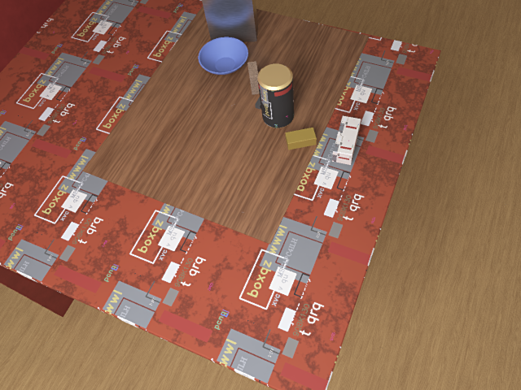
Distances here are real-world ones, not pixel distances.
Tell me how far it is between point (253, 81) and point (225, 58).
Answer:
~13.4 cm
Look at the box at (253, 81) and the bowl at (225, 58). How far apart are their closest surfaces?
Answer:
~2.0 cm
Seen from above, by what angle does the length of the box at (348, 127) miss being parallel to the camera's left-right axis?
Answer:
~73 degrees
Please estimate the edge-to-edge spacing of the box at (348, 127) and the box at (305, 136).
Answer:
~3.9 cm
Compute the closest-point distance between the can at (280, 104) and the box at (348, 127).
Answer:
~9.9 cm
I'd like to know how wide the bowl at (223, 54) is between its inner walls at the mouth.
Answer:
~10.5 cm
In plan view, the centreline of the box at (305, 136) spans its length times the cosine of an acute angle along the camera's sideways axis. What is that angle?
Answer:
~10 degrees
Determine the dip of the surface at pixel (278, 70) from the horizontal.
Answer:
~0 degrees
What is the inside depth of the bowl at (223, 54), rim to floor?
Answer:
~2.9 cm
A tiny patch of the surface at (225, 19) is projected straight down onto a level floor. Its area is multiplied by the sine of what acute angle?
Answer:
~0 degrees
